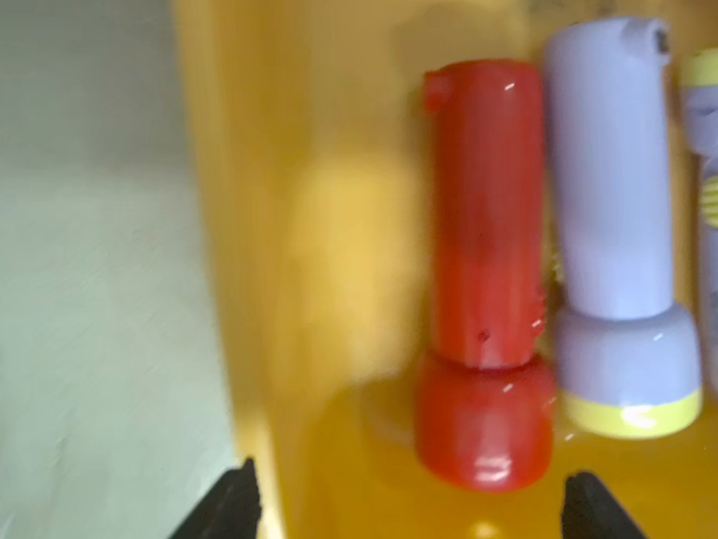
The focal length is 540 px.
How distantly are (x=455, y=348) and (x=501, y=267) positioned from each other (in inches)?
1.13

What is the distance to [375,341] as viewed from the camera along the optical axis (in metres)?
0.197

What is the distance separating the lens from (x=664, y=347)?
0.162 metres

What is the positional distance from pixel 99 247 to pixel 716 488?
0.228 m

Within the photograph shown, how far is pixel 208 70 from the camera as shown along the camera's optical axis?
0.112 meters

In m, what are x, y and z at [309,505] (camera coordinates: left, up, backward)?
(0.012, -0.059, -0.158)

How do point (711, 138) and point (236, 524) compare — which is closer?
point (236, 524)

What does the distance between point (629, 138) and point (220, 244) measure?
123mm

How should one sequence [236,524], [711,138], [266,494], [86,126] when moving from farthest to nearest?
[86,126] → [711,138] → [266,494] → [236,524]

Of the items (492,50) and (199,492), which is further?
(199,492)

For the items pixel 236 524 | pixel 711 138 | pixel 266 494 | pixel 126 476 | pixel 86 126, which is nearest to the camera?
pixel 236 524

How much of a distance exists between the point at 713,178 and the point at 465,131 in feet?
0.288

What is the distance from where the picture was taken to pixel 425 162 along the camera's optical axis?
18.5 cm

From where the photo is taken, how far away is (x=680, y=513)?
18.4 centimetres

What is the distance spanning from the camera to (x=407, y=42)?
0.177 meters

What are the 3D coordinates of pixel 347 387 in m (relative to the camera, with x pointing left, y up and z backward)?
(0.003, -0.038, -0.199)

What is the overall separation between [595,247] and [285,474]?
0.111m

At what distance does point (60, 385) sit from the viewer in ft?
0.647

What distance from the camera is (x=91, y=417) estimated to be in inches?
7.86

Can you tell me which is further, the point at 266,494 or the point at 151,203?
the point at 151,203

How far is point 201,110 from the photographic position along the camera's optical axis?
4.48 inches

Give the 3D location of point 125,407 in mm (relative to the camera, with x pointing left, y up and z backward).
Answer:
(78, -42, -200)
